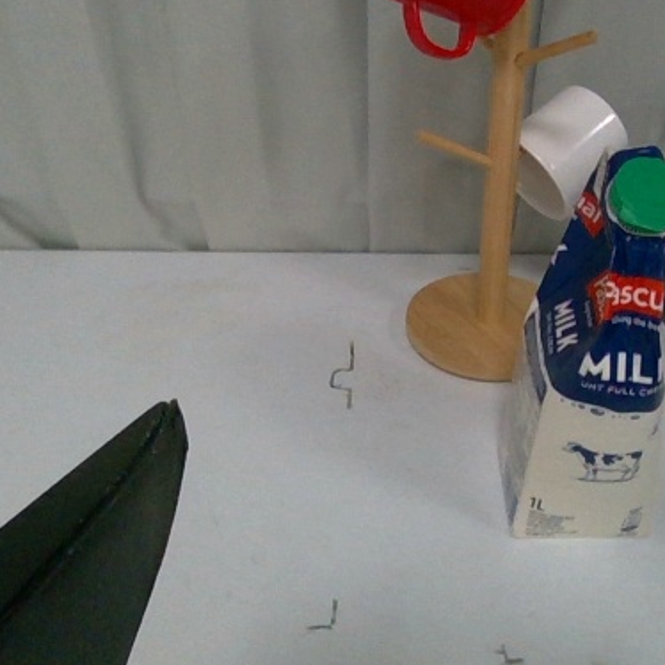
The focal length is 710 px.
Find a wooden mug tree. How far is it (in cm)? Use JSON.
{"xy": [463, 319], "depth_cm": 52.9}
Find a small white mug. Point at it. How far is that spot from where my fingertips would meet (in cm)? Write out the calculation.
Where the fingertips would meet: pixel (460, 408), depth ≈ 10.2 cm
Small white mug: pixel (566, 134), depth ≈ 46.0 cm
Forward = object depth - fingertip depth = 46.0 - 10.2 = 35.8 cm
Right of the fingertips ≈ 10.0 cm
Down from the fingertips ≈ -10.2 cm
Distance = √(forward² + right² + down²) = √(35.8² + 10.0² + (-10.2)²) = 38.5 cm
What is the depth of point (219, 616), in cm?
34.1
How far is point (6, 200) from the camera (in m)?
0.600
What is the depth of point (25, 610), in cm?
6.4
